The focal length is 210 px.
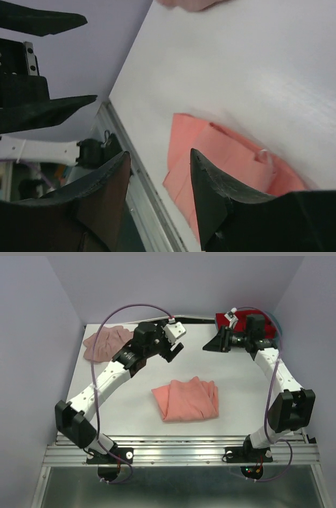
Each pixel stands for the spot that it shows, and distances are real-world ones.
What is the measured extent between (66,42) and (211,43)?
0.50m

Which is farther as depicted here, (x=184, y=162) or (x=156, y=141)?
(x=156, y=141)

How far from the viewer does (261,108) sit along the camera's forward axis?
0.38m

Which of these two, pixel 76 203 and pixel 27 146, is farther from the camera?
pixel 27 146

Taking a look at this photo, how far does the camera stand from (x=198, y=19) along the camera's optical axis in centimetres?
53.6

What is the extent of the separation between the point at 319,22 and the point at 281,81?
0.10 m

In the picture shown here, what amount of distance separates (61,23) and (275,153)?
34.4 centimetres

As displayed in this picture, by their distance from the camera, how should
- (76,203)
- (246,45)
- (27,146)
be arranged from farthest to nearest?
(27,146)
(246,45)
(76,203)

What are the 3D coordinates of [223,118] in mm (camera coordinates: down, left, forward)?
(-16, -112, 432)

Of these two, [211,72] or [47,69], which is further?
[47,69]

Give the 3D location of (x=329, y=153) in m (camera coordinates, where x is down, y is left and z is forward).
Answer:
(0.038, -0.224, 0.293)

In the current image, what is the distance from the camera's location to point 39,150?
559 mm

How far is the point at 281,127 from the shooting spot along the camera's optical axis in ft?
1.13

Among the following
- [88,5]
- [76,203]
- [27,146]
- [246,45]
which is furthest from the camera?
[88,5]

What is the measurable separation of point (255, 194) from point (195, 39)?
518 mm

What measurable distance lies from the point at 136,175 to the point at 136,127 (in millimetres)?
145

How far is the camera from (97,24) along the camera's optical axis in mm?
715

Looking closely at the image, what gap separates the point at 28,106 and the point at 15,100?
3.9cm

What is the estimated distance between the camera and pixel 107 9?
70.0 centimetres

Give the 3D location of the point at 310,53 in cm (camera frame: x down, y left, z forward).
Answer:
(-11.4, -22.2, 32.9)

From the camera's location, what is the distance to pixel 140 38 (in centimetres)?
74.2

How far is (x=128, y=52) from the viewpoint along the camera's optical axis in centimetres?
82.4

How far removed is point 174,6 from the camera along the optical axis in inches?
24.40
